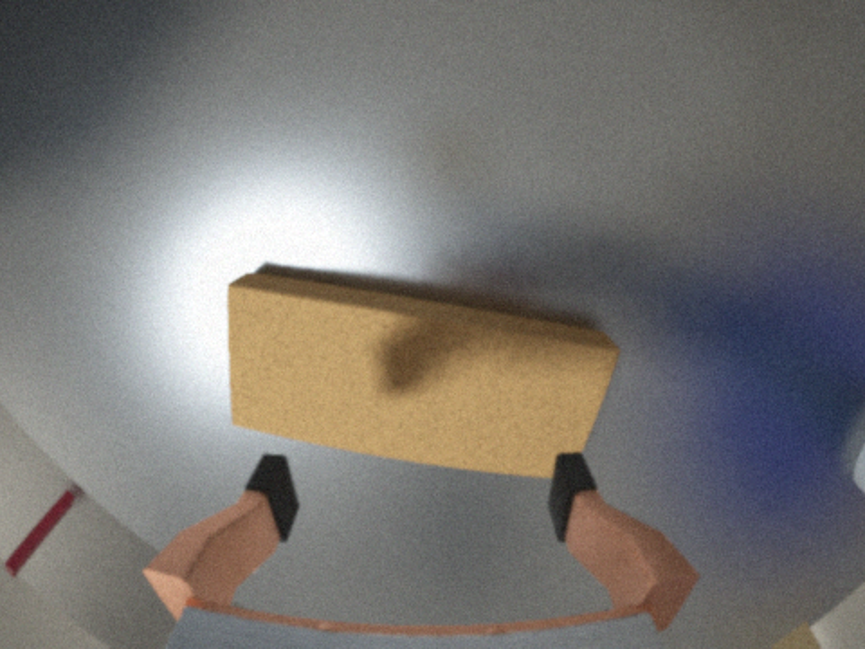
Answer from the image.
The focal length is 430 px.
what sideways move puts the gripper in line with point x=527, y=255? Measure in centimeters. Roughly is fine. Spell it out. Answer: right: four centimetres
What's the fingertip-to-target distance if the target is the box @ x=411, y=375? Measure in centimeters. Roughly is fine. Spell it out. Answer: six centimetres
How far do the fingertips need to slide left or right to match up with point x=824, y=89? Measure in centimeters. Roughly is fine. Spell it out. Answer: right: twenty-two centimetres
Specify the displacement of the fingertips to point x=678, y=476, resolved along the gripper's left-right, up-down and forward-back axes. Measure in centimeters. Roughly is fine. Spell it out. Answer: right: sixteen centimetres; down: seven centimetres; forward: eight centimetres
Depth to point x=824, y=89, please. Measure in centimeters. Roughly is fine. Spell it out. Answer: fourteen centimetres
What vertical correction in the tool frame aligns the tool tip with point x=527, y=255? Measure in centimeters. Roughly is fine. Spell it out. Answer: up: six centimetres
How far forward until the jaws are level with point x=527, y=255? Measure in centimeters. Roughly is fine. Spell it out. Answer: eight centimetres
